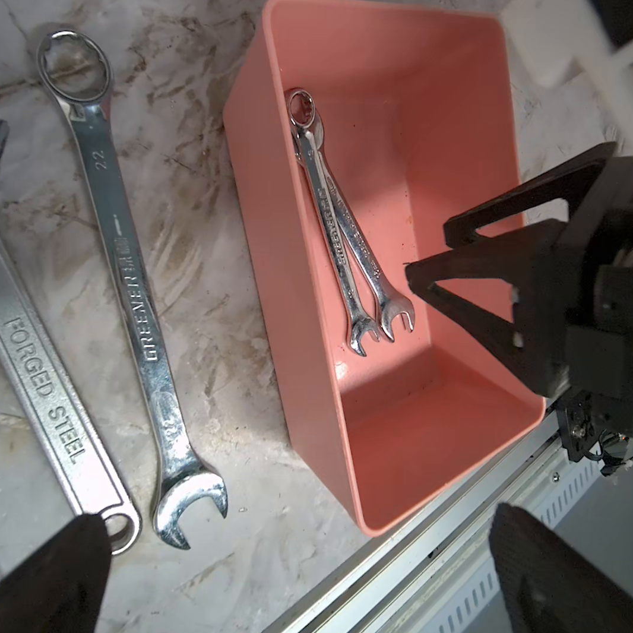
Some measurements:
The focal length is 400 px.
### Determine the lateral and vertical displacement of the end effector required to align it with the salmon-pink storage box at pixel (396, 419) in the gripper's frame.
right by 6.9 cm, down by 11.3 cm

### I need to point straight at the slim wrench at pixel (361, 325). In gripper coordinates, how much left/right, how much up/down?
right by 4.2 cm, down by 5.1 cm

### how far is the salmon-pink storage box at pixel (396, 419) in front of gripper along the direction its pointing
15.9 cm

